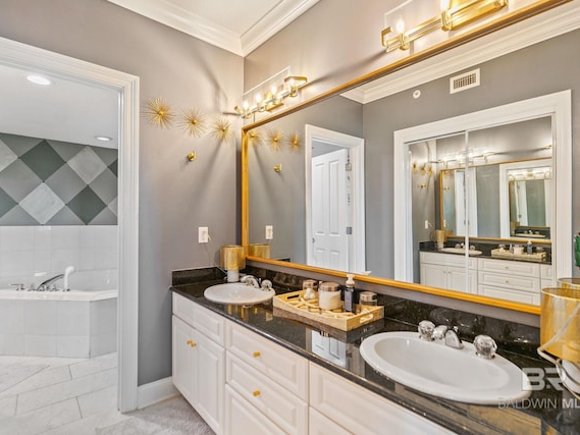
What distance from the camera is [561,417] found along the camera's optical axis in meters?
0.73

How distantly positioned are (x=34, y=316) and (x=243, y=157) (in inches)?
99.1

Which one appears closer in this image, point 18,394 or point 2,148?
point 18,394

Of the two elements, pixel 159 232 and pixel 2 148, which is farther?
pixel 2 148

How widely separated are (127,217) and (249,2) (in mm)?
1631

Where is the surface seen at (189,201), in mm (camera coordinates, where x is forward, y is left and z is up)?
(2312, 733, 119)

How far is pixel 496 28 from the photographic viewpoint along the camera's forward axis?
116cm

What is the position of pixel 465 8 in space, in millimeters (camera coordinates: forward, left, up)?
(1235, -698, 832)

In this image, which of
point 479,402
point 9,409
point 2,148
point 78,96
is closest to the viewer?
point 479,402

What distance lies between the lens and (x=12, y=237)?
389cm

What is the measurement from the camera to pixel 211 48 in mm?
2420

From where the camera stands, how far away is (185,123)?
7.50 ft

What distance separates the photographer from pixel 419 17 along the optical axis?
140 centimetres

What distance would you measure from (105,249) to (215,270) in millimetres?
2807

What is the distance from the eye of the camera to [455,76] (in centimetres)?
131

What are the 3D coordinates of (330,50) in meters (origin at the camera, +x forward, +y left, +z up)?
(1.88, -0.25, 1.00)

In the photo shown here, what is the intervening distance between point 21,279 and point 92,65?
328 centimetres

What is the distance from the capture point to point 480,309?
3.96 feet

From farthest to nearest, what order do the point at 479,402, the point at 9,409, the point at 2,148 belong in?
the point at 2,148, the point at 9,409, the point at 479,402

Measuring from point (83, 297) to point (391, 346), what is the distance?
2965mm

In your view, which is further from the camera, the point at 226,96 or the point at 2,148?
the point at 2,148

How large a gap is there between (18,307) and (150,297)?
185 cm

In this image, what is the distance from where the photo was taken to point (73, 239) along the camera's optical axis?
4.25 meters
